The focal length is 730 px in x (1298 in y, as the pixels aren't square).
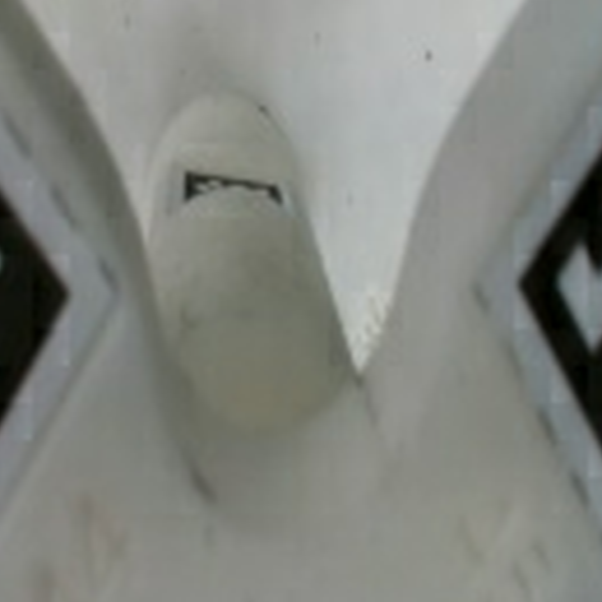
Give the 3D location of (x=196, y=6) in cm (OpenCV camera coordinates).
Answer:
(-2.6, -4.1, 17.8)

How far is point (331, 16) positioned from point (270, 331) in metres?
0.085

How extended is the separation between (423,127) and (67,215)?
14.6 cm

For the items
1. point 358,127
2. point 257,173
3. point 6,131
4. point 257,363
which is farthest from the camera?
point 358,127

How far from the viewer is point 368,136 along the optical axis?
0.626 ft

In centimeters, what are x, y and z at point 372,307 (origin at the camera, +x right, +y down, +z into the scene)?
(1.9, 0.1, 19.9)

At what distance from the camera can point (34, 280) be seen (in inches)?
2.25

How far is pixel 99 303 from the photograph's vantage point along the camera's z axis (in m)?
0.059

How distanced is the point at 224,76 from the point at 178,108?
1.3cm

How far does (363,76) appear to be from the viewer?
0.188 metres

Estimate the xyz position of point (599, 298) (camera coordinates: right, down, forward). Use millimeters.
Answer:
(25, 0, 65)

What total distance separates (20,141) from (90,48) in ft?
0.420

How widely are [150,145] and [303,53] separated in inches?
1.61

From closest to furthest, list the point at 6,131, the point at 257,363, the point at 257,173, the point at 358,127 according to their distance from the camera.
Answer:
the point at 6,131
the point at 257,363
the point at 257,173
the point at 358,127

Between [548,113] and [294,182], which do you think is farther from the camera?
[294,182]

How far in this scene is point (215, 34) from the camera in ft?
0.591

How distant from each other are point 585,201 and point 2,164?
4.7cm

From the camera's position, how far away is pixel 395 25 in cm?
18.6

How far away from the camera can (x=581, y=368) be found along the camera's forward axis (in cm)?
6.6

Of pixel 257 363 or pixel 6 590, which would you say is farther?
pixel 257 363

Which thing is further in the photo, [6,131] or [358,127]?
[358,127]

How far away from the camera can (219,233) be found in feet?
0.412

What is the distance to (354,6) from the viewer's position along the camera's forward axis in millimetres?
184
